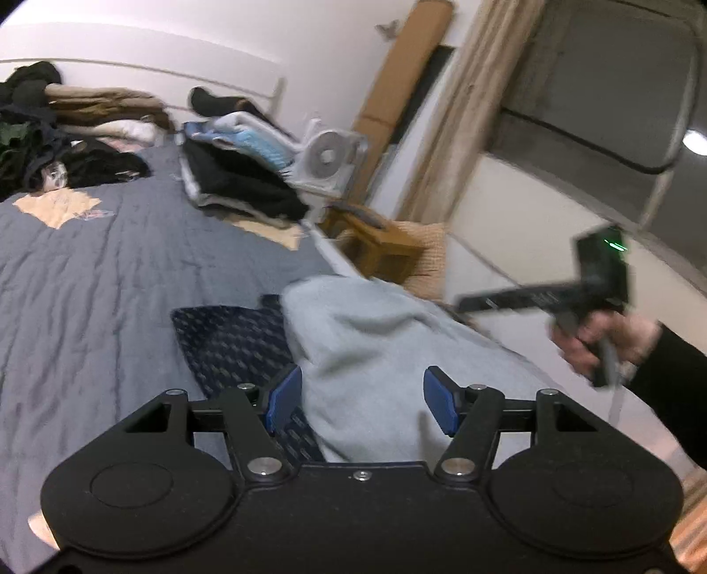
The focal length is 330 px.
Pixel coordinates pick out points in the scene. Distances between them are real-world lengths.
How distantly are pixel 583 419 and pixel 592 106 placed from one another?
1473 mm

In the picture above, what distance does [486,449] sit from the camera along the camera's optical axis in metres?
0.065

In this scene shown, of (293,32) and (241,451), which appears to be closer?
(241,451)

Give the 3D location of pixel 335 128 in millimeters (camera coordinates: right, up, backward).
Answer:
(-148, 871, -1620)

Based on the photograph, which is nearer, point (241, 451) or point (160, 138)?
point (241, 451)

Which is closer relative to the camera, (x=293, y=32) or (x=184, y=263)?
(x=184, y=263)

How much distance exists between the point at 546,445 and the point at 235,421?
0.077m

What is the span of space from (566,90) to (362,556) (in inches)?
62.83

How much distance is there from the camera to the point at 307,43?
126.9 cm

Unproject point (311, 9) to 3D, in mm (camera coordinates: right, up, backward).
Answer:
(-250, 1377, -1161)

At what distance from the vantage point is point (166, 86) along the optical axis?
1.071 metres

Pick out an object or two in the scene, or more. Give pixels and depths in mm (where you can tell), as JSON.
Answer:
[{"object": "grey sweatshirt", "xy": [375, 349]}, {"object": "patterned navy cloth", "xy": [234, 340], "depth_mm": 355}]

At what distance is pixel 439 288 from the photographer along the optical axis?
4.546 ft

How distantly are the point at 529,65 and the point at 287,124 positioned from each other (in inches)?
48.25

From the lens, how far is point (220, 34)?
3.493 feet

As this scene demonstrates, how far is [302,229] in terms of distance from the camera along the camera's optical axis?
86.3cm

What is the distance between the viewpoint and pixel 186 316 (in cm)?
37.2

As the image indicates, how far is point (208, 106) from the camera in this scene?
0.879m
